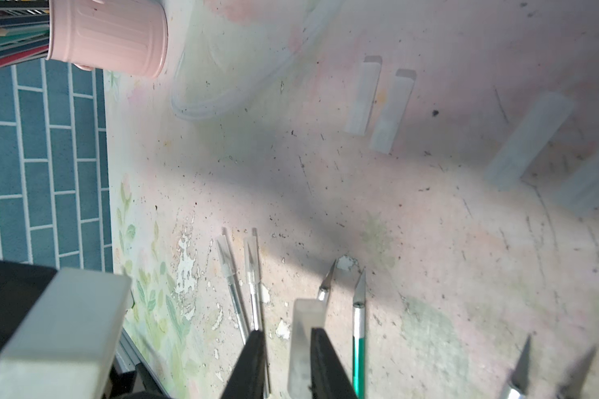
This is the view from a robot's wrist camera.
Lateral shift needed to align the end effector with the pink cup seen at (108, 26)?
Should be 19.1 centimetres left.

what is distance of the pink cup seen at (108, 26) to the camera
Looks like 30.0 centimetres.

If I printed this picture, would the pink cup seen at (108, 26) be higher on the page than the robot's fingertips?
Yes.

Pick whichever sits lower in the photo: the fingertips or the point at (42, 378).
The point at (42, 378) is lower in the photo.

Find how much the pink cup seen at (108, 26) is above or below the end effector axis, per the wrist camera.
Go 9.9 centimetres up.

